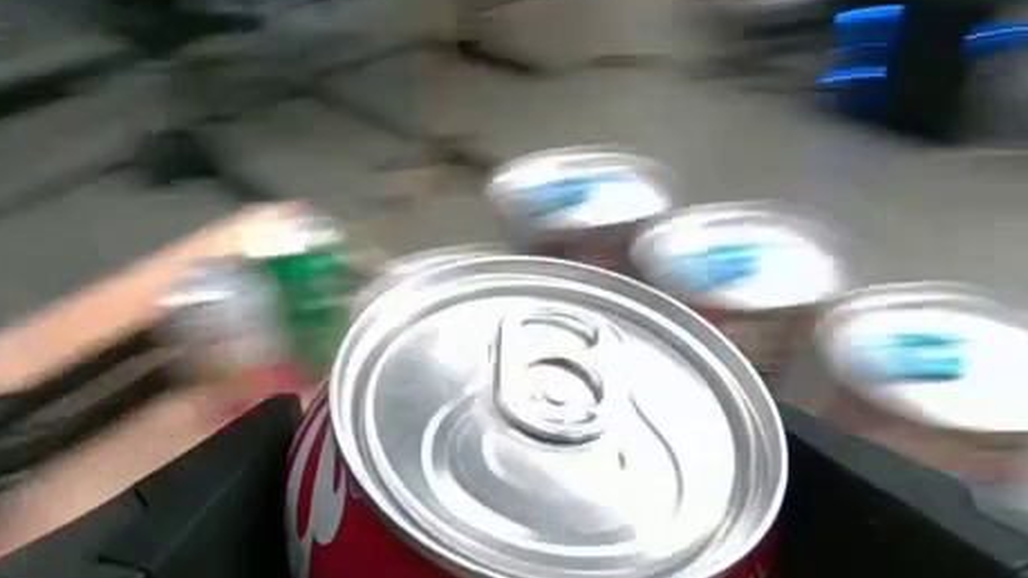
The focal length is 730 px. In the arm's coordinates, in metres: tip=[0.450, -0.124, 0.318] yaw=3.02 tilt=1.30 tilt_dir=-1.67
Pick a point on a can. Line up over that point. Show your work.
Can: at (540, 467)
Going straight down, the gripper lands at: (541, 421)
Gap right in the picture ≈ -0.001 m
Gap up in the picture ≈ -0.023 m
Picture right, in the arm's axes = (cos(yaw), sin(yaw)) = (cos(3.02), sin(3.02)) = (-0.993, 0.121)
Picture up, in the arm's axes = (-sin(yaw), cos(yaw)) = (-0.121, -0.993)
Move = gap right × picture right + gap up × picture up = -0.001 × (-0.993, 0.121) + (-0.023) × (-0.121, -0.993) = (0.004, 0.023) m
Target = tip + move = (0.450, -0.124) + (0.004, 0.023) = (0.454, -0.101) m
Length of the move = √(0.004² + 0.023²) = 0.023 m
Already lined up (within 0.02 m)? 0.023 ≥ 0.02, so no
